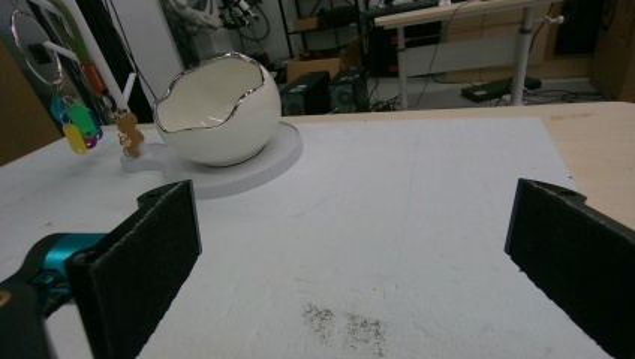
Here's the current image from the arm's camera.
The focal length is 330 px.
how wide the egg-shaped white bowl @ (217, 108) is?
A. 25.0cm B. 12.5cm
B
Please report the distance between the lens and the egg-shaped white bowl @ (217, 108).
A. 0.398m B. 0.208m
A
